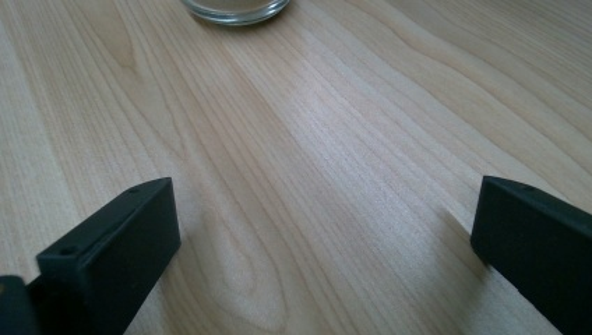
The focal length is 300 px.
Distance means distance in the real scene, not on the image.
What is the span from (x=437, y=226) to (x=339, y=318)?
0.05 m

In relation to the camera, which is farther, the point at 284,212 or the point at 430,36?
the point at 430,36

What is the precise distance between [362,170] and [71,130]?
0.14 m

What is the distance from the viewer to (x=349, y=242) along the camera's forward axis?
11.9cm

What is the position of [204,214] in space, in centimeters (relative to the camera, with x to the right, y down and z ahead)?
(-3.7, 1.9, 12.4)

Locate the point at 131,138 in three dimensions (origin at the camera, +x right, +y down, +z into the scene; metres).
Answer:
(-0.076, -0.013, 0.141)

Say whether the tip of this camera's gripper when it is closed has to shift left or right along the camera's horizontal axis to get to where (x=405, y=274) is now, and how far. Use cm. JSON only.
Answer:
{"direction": "right", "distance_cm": 3.3}

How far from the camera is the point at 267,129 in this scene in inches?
5.66

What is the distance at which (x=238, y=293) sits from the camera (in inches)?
4.34

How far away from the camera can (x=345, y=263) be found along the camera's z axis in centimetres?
11.6

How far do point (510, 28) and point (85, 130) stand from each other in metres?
0.24

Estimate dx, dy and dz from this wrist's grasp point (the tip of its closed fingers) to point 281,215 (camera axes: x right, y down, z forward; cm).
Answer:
(-1.5, 1.3, 1.2)

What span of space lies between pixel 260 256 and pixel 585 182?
145mm

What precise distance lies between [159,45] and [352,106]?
0.370ft

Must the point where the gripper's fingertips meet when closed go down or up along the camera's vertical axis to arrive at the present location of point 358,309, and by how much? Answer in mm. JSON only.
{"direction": "down", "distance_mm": 44}

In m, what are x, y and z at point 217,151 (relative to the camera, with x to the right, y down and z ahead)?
(-0.036, -0.007, 0.138)

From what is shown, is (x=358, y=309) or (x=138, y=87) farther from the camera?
(x=138, y=87)

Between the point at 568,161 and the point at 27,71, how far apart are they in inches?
10.72

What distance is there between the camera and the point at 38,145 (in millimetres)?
139

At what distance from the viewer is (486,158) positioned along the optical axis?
138mm

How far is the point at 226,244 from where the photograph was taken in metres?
0.12

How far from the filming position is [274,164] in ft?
0.44

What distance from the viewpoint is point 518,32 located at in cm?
17.8

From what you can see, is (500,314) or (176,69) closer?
(500,314)

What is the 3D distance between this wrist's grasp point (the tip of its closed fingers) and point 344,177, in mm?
24
